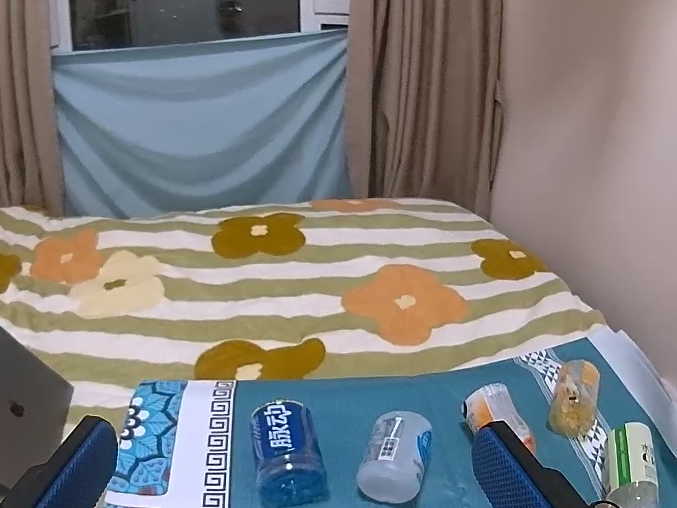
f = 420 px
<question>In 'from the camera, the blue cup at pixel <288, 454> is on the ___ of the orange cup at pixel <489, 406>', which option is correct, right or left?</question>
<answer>Left.</answer>
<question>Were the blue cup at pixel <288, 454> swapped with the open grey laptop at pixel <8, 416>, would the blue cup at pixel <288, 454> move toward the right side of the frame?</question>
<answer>No.</answer>
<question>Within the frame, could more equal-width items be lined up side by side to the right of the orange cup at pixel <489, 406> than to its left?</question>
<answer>No.</answer>
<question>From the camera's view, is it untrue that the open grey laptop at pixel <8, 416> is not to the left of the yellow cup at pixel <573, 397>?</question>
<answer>Yes.</answer>
